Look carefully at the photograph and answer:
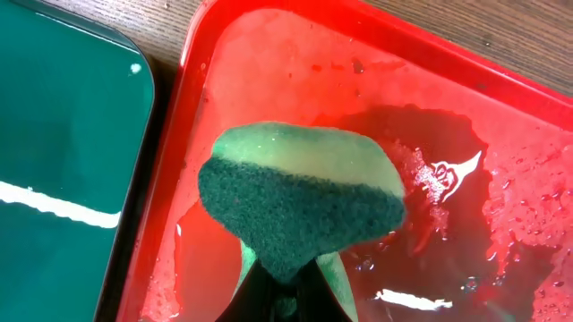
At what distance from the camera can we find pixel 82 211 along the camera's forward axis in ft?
0.600

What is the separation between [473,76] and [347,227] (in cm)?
16.3

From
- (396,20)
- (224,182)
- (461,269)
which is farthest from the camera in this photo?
(461,269)

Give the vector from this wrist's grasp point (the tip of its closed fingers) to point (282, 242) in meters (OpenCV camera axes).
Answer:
(0.000, -0.014, -0.023)

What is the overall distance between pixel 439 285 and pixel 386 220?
20.9cm

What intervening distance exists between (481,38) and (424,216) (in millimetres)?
126

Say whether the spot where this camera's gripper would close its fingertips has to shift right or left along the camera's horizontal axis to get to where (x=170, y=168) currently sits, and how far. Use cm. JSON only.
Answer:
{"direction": "left", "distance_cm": 7.1}

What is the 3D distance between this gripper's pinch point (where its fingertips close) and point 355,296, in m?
0.162

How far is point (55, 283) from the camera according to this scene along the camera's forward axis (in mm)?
195

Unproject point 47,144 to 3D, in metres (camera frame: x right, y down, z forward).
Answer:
(-0.142, -0.010, 0.169)

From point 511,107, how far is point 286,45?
0.159 m

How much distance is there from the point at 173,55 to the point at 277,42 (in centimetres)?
6.1

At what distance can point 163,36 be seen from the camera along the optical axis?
16.3 centimetres

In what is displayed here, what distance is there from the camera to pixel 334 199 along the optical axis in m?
0.070

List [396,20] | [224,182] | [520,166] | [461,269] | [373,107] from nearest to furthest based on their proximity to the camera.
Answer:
[224,182], [396,20], [373,107], [520,166], [461,269]

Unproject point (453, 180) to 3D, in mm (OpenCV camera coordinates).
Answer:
(119, 13, 208)

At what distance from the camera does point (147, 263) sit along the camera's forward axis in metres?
0.196

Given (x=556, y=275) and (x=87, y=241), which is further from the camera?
(x=556, y=275)

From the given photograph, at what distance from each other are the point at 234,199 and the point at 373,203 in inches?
1.36

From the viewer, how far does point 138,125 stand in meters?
0.172

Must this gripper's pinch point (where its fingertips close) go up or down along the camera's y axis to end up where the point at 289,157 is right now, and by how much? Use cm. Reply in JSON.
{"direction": "up", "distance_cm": 3.5}

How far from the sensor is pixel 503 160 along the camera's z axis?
208mm

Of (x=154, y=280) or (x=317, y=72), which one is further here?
(x=154, y=280)

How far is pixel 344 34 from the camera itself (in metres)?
0.170

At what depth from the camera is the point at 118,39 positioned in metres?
0.159

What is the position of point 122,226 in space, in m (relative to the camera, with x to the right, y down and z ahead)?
(-0.108, 0.042, 0.189)
